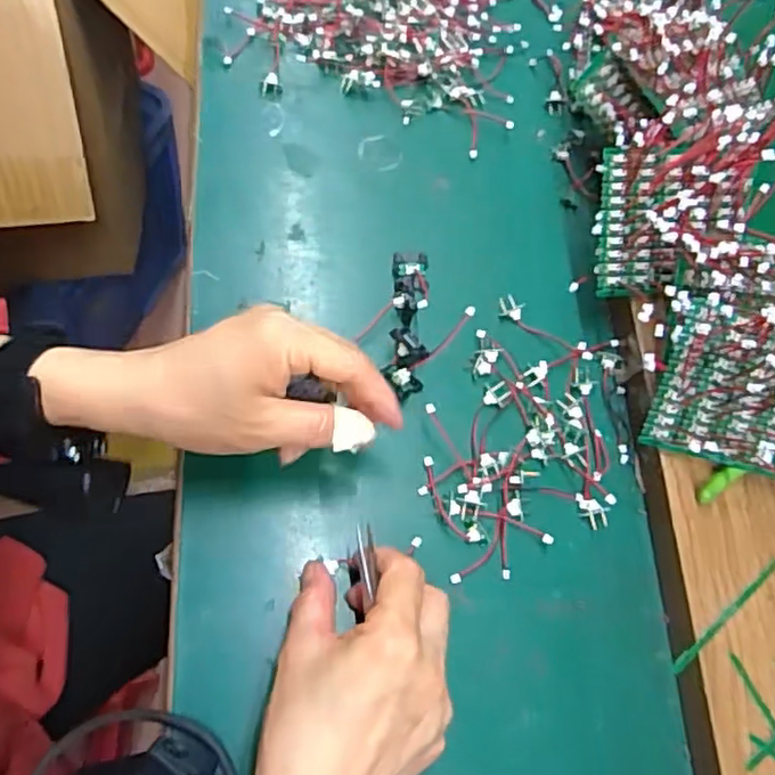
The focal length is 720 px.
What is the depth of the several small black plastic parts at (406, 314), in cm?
42.0
